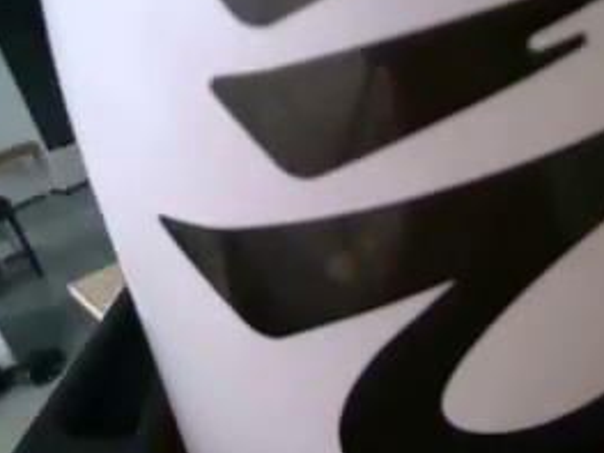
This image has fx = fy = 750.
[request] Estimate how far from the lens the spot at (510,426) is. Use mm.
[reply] ~62 millimeters.
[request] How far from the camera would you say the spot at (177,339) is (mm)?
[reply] ~69 millimeters.
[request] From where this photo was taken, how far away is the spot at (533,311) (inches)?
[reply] ~2.2 inches.
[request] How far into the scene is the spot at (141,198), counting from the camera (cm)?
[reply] ~6.1 centimeters.
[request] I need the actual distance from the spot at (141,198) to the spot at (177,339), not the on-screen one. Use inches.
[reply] ~0.6 inches.
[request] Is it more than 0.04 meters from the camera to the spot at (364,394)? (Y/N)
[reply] Y.
